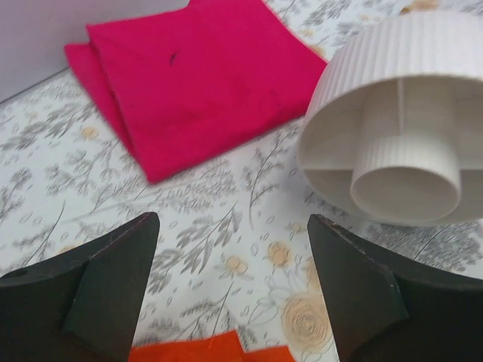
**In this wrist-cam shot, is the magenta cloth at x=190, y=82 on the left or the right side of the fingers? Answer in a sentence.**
To center on the magenta cloth at x=190, y=82, the arm must translate left.

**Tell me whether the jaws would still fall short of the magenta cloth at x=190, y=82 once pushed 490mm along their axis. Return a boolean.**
False

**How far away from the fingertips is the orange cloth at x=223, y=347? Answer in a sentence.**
From the fingertips, the distance to the orange cloth at x=223, y=347 comes to 106mm.

